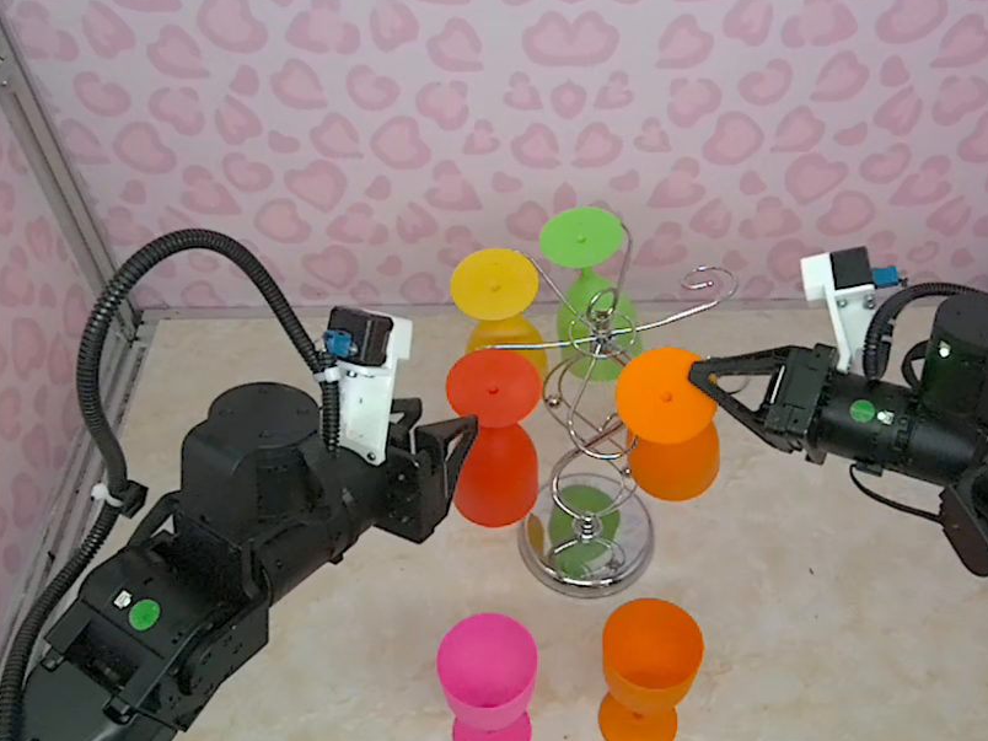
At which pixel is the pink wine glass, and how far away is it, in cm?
(487, 662), 82.7 cm
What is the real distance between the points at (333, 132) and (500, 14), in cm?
23.8
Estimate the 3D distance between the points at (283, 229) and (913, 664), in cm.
87.5
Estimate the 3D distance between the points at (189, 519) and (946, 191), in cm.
100.3
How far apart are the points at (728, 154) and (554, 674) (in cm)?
62.6
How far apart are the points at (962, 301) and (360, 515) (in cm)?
38.4
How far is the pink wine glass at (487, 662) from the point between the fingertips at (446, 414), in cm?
28.2
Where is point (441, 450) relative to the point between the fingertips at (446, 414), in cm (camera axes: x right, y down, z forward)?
0.3, 2.0, -8.0
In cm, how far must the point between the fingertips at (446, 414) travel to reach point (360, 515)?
13.1
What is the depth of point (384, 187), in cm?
111.7
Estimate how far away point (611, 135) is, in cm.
107.1
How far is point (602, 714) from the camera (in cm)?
88.3
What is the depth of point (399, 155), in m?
1.079
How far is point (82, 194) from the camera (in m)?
1.106
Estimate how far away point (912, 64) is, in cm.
100.5
